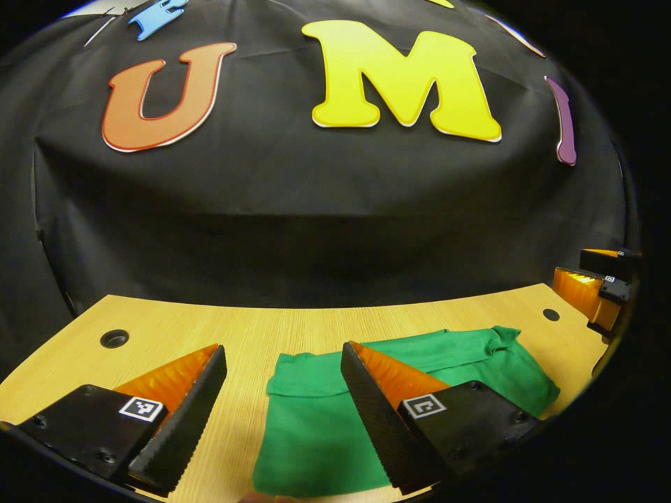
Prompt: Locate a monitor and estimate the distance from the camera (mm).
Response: no monitor in view

Prompt: How much distance separates the camera from the wooden table at (x=268, y=328)? A rough figure will do.
Response: roughly 310 millimetres

Prompt: Say whether the point at (x=319, y=285) is located less than 700 millimetres from the camera that shot this. Reply YES or NO.
Response: YES

Prompt: How far is the point at (x=210, y=226) from where the picture was taken? A rough figure will do.
Response: roughly 345 millimetres

